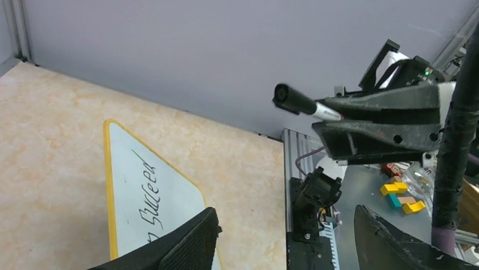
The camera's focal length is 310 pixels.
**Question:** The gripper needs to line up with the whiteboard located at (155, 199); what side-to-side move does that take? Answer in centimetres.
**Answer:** 19.9 centimetres left.

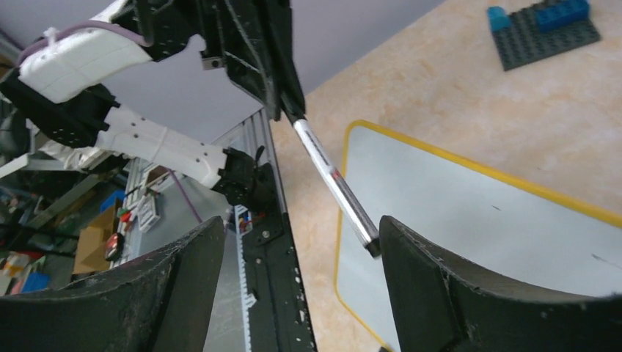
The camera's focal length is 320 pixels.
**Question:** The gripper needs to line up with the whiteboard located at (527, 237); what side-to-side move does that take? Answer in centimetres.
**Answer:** 15.8 centimetres right.

